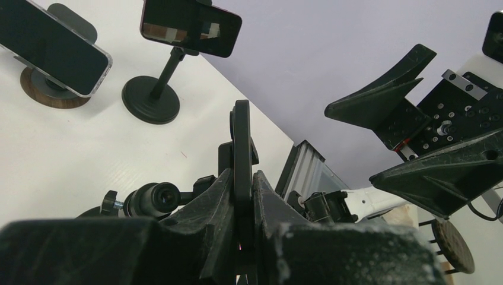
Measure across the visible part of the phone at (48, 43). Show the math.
Actual size: about 7.4 cm
Edge pixels: (33, 66), (63, 23)
Size in pixels = sqrt((63 - 33)^2 + (66 - 23)^2) = 52 px
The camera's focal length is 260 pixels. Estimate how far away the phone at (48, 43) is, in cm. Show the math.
Distance from the camera = focal length * actual size / size in pixels = 260 * 7.4 / 52 = 37.0 cm
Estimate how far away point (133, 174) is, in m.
0.42
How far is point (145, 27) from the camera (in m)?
0.35
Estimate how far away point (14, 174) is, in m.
0.33
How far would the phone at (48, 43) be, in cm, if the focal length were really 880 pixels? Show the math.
Distance from the camera = focal length * actual size / size in pixels = 880 * 7.4 / 52 = 125.2 cm
